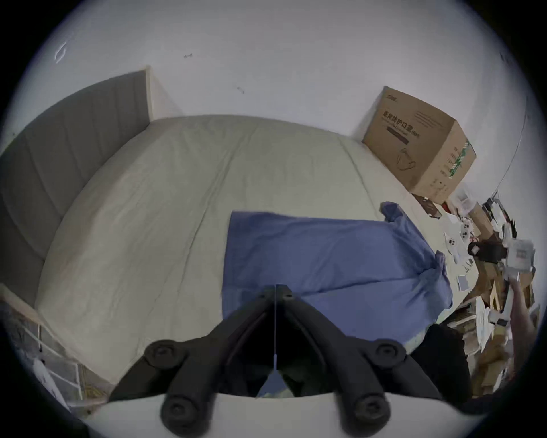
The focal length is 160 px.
Operator: Determine whether pixel (192, 346) is positioned farther from the camera than pixel (260, 234).
(A) No
(B) Yes
Robot: A
Operator: Calculate the distance from pixel (355, 198) to pixel (308, 141).
(A) 177mm
(B) 269mm
(C) 411mm
(D) 116mm
Robot: C
Operator: From the camera, how far is pixel (387, 289)?
(A) 969mm
(B) 284mm
(C) 1790mm
(D) 524mm
Robot: B
Operator: depth from camera for pixel (308, 141)
(A) 1205mm
(B) 725mm
Robot: B
Operator: Estimate how far from the lens pixel (274, 249) is.
(A) 153mm
(B) 310mm
(C) 625mm
(D) 1260mm
Robot: B
Operator: Report the depth difference of pixel (355, 198) with respect to pixel (301, 261).
(A) 179mm
(B) 49mm
(C) 344mm
(D) 93mm
Robot: A
Operator: Give an estimate of the distance between pixel (387, 289) and pixel (192, 346).
(A) 386mm
(B) 192mm
(C) 1567mm
(D) 778mm
Robot: A
Operator: Compute the norm of the vector from pixel (260, 234) to pixel (301, 261).
(A) 98mm
(B) 158mm
(C) 61mm
Robot: A
